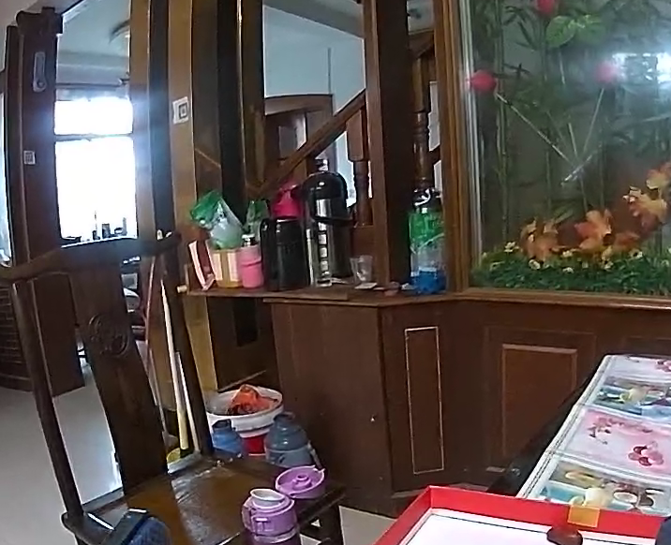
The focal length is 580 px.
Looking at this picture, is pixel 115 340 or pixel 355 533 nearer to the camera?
pixel 115 340

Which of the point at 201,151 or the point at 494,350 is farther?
the point at 201,151

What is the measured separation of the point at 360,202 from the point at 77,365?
96.24 inches

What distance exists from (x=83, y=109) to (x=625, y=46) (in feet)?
15.138

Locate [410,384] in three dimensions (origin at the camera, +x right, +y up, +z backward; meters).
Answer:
(0.226, -0.341, -1.732)

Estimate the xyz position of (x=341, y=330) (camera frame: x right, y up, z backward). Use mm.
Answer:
(18, -175, -1763)

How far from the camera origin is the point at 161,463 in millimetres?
1149

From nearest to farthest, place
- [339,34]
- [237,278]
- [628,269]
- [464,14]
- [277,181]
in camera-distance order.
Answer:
[628,269] → [464,14] → [237,278] → [277,181] → [339,34]

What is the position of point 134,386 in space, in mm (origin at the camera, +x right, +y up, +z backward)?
(-419, -223, -1128)

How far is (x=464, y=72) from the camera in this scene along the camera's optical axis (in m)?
1.660

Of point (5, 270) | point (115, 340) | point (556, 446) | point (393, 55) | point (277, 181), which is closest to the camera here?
point (556, 446)

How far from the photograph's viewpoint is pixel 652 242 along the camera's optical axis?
1433 millimetres

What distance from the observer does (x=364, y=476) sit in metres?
1.794

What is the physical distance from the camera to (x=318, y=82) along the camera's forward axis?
5423 millimetres

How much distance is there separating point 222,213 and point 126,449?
1.127m

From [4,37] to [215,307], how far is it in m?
2.885

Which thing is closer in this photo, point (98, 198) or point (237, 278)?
point (237, 278)

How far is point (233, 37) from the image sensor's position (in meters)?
2.272

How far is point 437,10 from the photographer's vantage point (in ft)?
5.346

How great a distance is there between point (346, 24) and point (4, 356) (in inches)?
158.37

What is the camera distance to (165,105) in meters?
2.216

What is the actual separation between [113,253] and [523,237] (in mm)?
1138

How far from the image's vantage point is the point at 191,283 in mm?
2155
